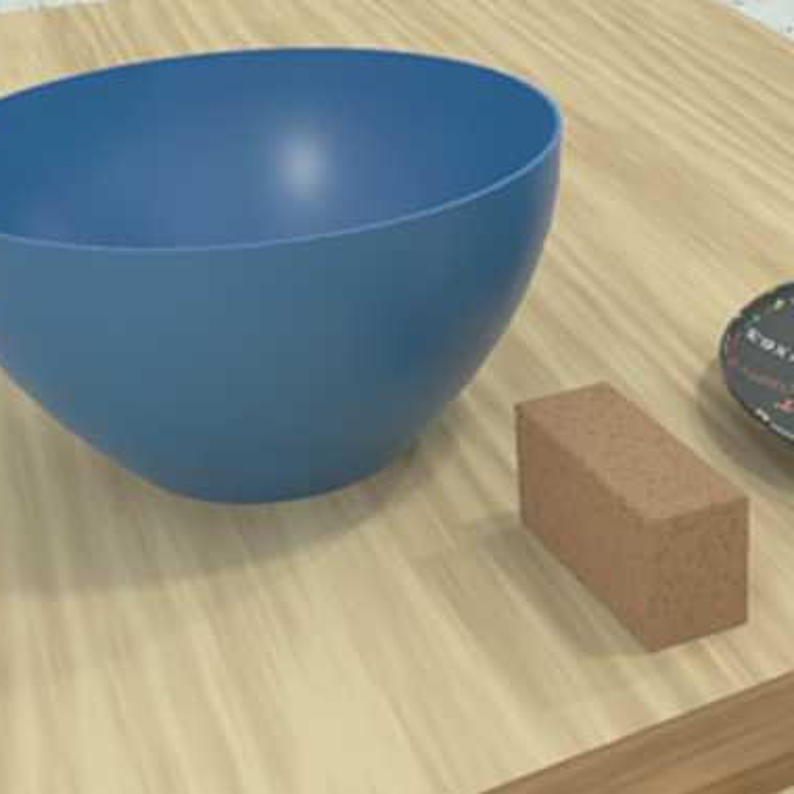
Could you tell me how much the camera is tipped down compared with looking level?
Approx. 25 degrees.
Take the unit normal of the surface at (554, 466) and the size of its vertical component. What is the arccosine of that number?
Approx. 90 degrees.
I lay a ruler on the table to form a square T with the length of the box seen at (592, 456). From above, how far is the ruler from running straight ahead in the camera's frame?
Approx. 68 degrees.
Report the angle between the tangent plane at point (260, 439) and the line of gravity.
Approx. 33 degrees.
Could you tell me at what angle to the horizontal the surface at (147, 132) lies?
Approx. 79 degrees.
